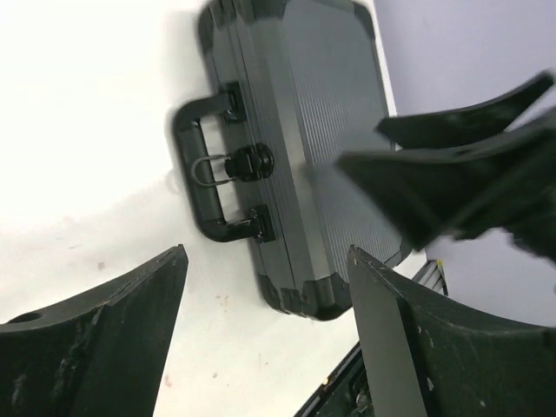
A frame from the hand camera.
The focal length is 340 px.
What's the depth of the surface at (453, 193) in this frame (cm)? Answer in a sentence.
Relative to the camera, the surface at (453, 193) sits at a depth of 19.5 cm.
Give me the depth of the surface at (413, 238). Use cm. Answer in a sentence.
The surface at (413, 238) has a depth from the camera of 21.5 cm.
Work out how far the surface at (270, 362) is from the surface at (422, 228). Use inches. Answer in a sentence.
The 3D distance between the surface at (270, 362) and the surface at (422, 228) comes to 10.3 in.
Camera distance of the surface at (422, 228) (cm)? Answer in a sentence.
The distance from the camera to the surface at (422, 228) is 21.3 cm.
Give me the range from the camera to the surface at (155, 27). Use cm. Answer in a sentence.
The distance from the camera to the surface at (155, 27) is 31.2 cm.
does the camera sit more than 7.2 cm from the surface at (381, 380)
yes
